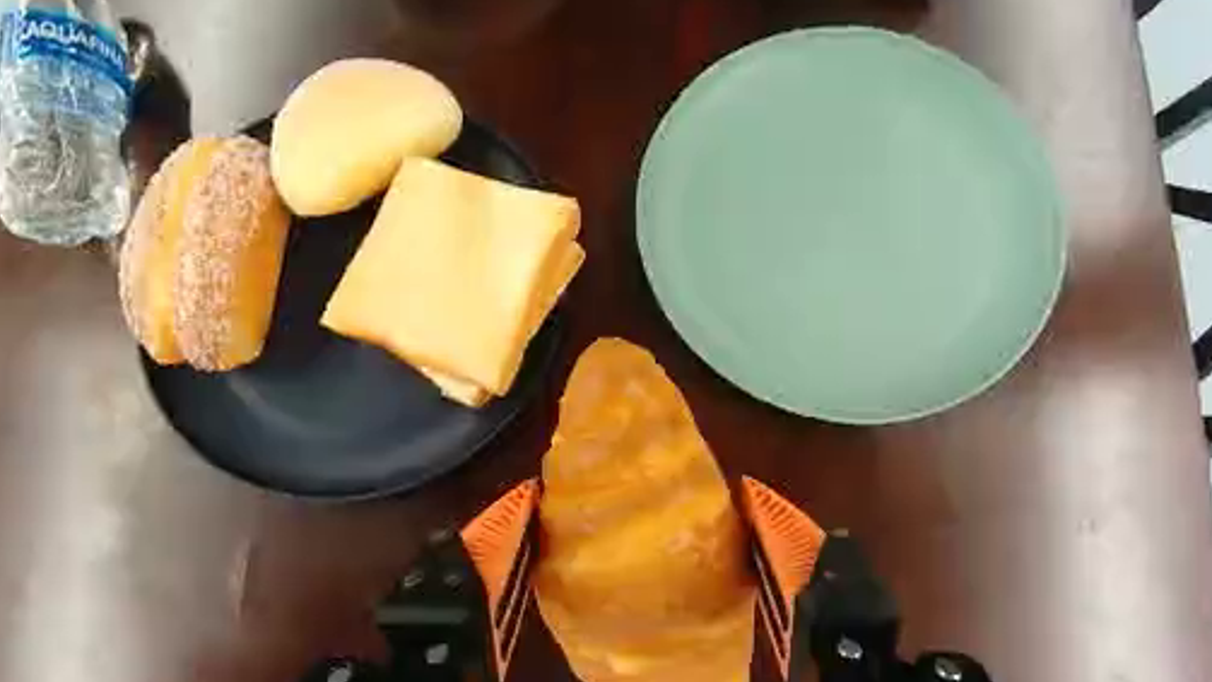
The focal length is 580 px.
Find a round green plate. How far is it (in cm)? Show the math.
Location: (854, 232)
Edges: (637, 225), (1063, 225)
Span in the image = 1063 - 637 = 426 px
Real span ≈ 25.6 cm
Distance from the camera = focal length × real span / span in the image = 580 × 25.6 / 426 = 34.9 cm
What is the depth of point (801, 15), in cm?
38.8
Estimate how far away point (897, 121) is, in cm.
36.4
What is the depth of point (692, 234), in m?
0.351
